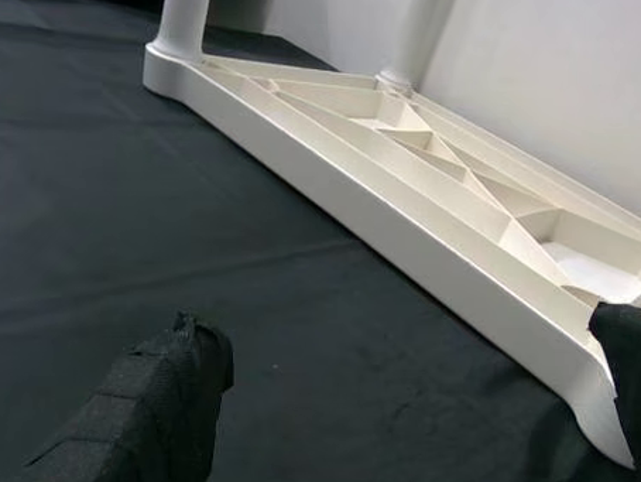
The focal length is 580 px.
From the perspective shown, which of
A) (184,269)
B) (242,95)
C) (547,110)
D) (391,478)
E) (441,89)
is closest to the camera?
(391,478)

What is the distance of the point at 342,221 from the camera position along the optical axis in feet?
1.50

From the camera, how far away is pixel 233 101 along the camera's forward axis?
54.1 cm

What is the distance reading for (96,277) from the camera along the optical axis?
1.018ft

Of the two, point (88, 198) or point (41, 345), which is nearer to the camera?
point (41, 345)

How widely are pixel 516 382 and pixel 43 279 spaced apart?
27.2 cm

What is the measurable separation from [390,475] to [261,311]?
12.0 centimetres

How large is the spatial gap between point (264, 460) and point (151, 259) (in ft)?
0.48

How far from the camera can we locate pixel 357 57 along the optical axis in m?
0.91

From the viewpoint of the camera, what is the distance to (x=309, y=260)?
1.300 feet

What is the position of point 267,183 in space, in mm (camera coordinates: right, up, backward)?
(-42, 47, -482)

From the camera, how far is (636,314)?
9.1 centimetres

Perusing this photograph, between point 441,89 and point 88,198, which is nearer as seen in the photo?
point 88,198

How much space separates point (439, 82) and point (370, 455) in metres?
0.67

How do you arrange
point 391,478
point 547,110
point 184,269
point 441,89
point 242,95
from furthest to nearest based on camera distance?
point 441,89, point 547,110, point 242,95, point 184,269, point 391,478

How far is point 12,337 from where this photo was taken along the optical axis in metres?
0.26

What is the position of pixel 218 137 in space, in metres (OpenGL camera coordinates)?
(-0.090, 0.091, -0.530)

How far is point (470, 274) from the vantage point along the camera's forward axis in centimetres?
37.9

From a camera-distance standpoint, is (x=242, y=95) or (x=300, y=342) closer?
(x=300, y=342)

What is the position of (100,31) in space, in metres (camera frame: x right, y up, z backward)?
(-0.241, 0.231, -0.677)

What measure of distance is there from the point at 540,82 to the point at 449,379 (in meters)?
0.53

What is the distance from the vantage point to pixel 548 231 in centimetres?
53.5

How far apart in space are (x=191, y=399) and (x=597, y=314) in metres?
0.07
